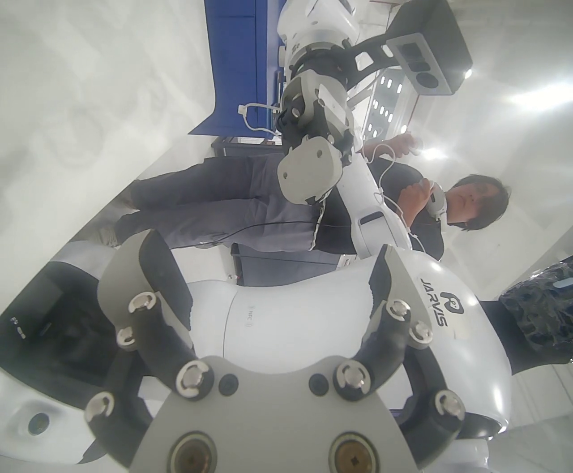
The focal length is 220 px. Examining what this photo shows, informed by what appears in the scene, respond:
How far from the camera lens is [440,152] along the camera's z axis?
494.4cm

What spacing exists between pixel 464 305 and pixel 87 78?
0.562 metres

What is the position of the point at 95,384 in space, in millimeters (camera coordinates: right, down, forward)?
(-550, 447, 597)

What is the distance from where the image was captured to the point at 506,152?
140.06 inches

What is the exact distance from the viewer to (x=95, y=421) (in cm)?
5.3

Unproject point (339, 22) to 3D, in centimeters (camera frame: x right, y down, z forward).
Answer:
(6.5, -22.6, 21.2)

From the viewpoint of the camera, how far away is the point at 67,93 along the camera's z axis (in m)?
0.204

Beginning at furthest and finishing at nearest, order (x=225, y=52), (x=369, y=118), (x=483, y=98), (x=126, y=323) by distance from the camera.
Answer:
(x=369, y=118) > (x=483, y=98) > (x=225, y=52) > (x=126, y=323)

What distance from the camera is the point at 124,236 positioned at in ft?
3.262

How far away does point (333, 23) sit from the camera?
0.208 m

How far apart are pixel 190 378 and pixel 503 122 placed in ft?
18.988

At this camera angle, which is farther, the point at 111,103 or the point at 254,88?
the point at 254,88

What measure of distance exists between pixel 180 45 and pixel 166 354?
1.808 feet

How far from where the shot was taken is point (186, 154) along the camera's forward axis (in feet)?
5.706

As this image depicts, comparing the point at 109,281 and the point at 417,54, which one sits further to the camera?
the point at 417,54

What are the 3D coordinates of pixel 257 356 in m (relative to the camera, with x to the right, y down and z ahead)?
(-0.031, 0.182, 0.321)

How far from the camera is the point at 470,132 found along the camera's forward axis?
4.190m

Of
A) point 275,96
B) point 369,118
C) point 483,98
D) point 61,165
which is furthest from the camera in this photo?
point 369,118

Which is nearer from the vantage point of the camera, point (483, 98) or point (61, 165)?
point (61, 165)

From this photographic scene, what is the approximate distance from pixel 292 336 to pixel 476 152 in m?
5.812

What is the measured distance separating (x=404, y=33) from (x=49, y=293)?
0.882 m

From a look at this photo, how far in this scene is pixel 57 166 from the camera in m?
0.206

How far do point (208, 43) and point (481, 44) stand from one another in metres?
6.312
